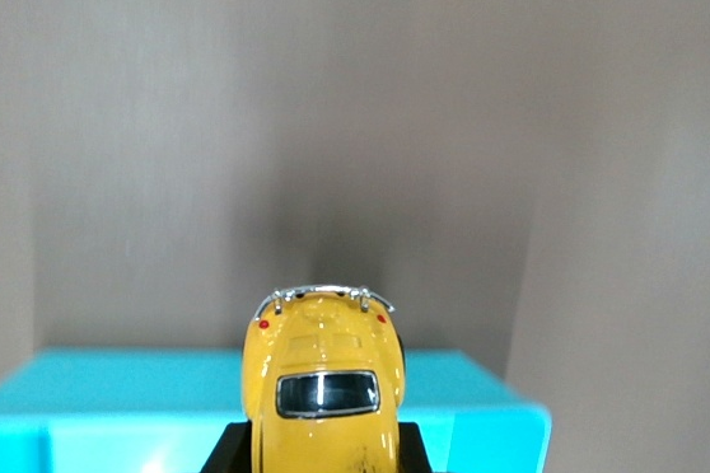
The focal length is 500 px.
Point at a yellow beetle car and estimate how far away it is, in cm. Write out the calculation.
Location: (325, 361)
Opposite edges: (252, 423), (397, 423)
Size in pixels = 397 - 252 = 145 px
Actual size: about 3.9 cm
Depth = focal length * actual size / size in pixels = 500 * 3.9 / 145 = 13.4 cm
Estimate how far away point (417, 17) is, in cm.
31.6
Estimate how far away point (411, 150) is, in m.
0.336
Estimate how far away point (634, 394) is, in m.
0.432
